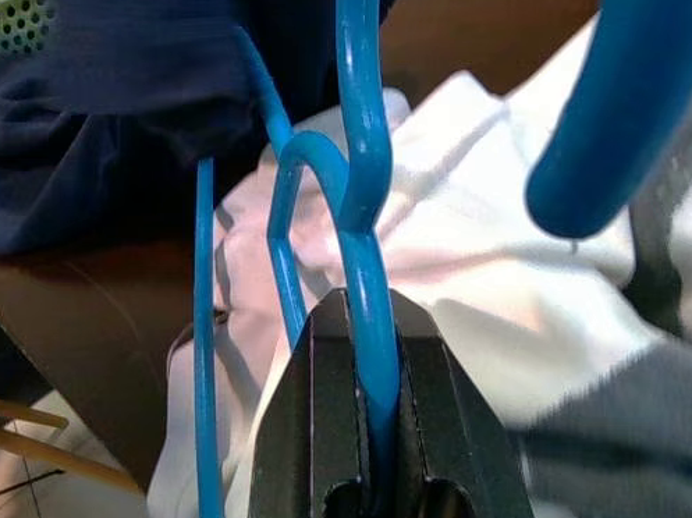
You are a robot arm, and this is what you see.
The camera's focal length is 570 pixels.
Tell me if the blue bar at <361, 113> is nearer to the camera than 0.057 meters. No
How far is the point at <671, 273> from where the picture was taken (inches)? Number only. 5.5
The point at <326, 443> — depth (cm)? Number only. 6.8
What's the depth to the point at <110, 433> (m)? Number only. 0.211
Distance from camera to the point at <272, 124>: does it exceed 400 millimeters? No
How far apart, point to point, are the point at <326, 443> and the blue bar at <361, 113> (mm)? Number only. 44
